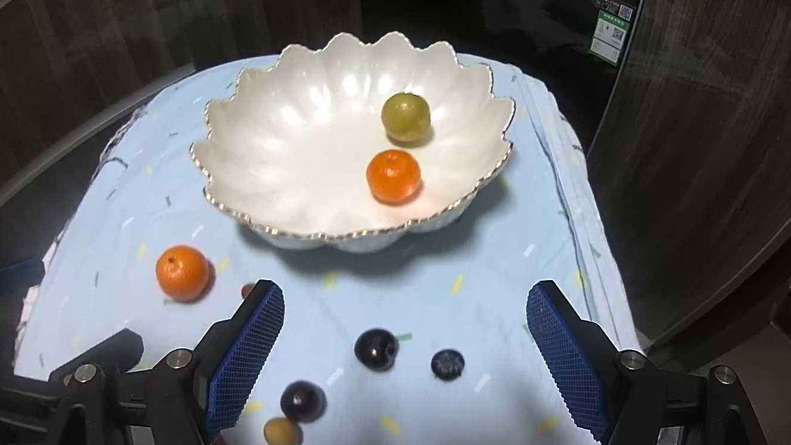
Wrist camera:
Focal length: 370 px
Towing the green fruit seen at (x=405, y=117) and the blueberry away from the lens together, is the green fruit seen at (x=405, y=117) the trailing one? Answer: no
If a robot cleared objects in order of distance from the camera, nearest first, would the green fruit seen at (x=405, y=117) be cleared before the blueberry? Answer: no
